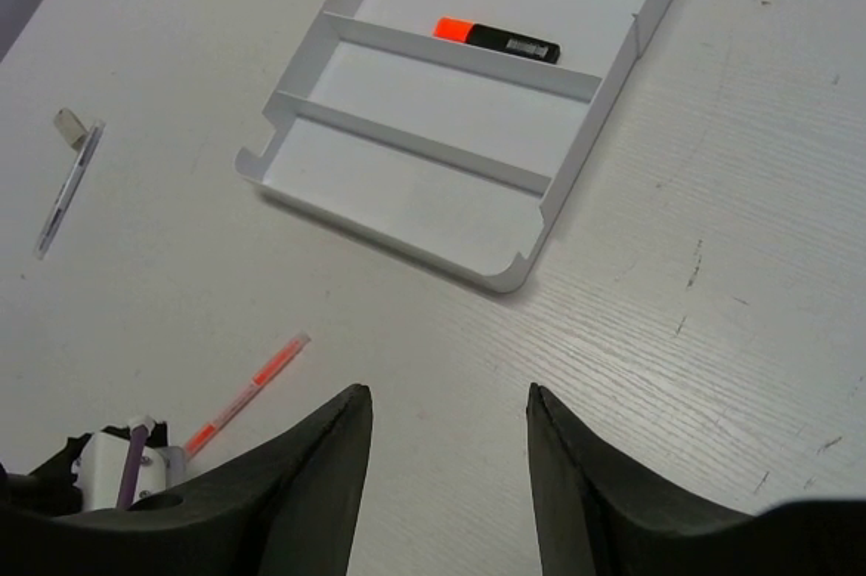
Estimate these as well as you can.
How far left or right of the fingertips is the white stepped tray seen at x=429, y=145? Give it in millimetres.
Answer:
For the white stepped tray seen at x=429, y=145: 30 millimetres to the left.
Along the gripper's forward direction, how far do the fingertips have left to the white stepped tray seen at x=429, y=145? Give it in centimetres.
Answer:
Looks like 30.9 centimetres.
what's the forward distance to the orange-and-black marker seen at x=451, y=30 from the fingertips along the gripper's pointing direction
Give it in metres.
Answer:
0.399 metres or so.
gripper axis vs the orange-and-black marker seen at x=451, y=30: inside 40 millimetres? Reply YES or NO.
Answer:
NO
